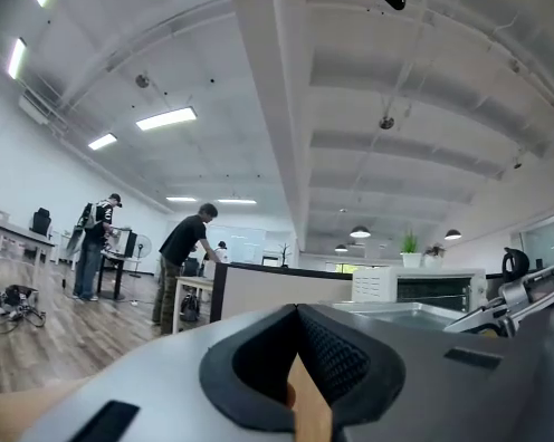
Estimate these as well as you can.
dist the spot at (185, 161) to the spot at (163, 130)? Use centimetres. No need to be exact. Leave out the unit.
120
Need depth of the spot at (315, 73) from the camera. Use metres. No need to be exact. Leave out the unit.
1.93
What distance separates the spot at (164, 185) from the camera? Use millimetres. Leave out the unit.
5743
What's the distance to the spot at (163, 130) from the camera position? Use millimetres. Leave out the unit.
3328
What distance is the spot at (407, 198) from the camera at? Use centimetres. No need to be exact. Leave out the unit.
413
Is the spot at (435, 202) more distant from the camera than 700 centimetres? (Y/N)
N
